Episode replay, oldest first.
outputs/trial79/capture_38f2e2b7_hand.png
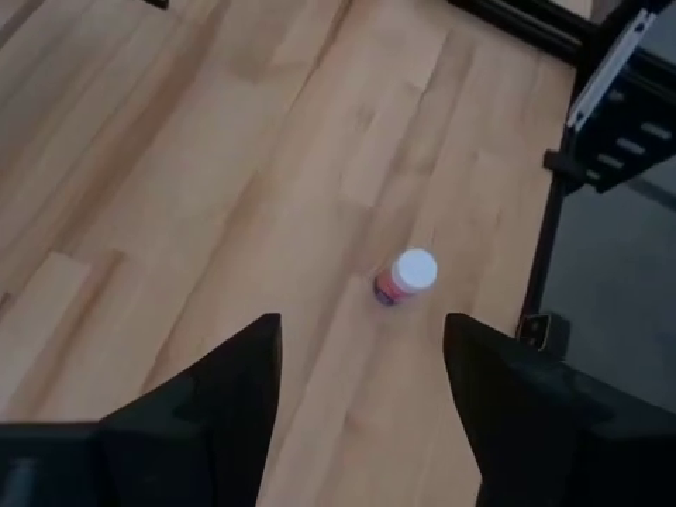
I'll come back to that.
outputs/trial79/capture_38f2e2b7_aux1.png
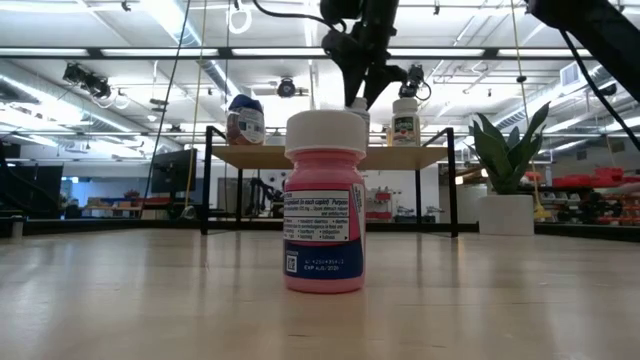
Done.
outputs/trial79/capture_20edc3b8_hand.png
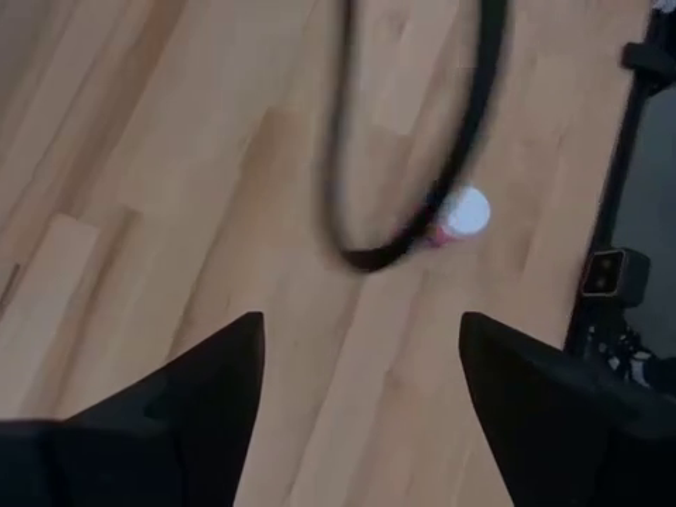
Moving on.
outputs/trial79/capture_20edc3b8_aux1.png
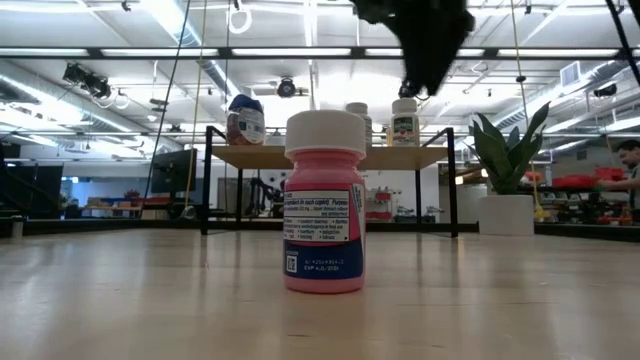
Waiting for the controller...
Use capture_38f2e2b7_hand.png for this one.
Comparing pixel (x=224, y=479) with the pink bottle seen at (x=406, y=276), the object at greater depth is the pink bottle seen at (x=406, y=276).
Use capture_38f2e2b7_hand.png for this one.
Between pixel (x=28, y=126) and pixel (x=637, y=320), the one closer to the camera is pixel (x=28, y=126).
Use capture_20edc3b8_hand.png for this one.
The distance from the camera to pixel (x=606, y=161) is 468 millimetres.
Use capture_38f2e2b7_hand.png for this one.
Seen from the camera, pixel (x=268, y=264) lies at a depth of 471 millimetres.
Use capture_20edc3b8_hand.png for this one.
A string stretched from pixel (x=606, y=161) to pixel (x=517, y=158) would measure 96 millimetres.
